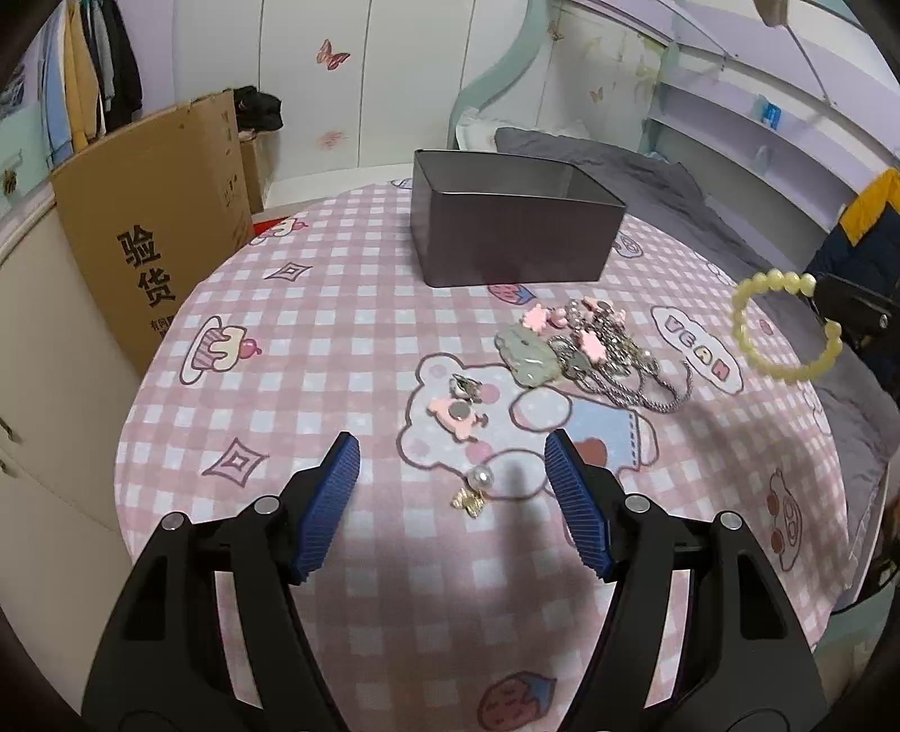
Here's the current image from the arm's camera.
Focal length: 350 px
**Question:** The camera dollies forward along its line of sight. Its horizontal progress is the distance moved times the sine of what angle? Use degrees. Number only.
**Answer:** 40

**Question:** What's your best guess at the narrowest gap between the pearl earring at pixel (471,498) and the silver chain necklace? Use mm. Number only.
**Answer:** 75

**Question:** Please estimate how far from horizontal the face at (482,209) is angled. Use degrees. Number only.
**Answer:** 90

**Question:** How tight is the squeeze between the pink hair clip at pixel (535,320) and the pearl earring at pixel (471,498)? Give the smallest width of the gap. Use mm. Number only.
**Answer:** 92

